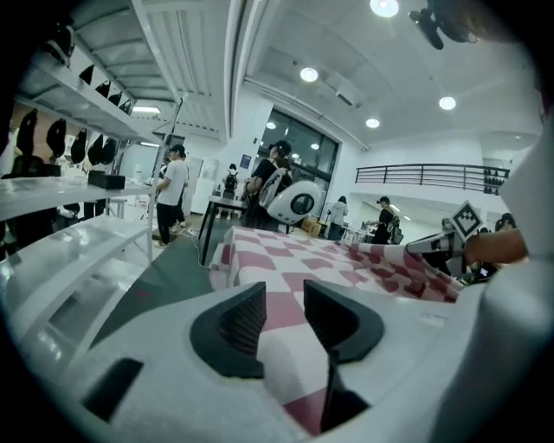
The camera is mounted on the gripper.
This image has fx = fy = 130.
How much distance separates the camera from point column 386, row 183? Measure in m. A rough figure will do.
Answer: 4.1 metres
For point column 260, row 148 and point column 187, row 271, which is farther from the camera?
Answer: Point column 260, row 148
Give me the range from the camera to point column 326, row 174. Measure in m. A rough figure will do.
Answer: 5.4 metres
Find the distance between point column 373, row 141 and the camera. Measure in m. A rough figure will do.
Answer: 4.8 metres
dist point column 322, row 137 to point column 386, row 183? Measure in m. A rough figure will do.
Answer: 3.3 metres
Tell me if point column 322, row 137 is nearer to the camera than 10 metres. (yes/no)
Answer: Yes
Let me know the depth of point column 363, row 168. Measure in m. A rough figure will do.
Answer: 5.2 metres
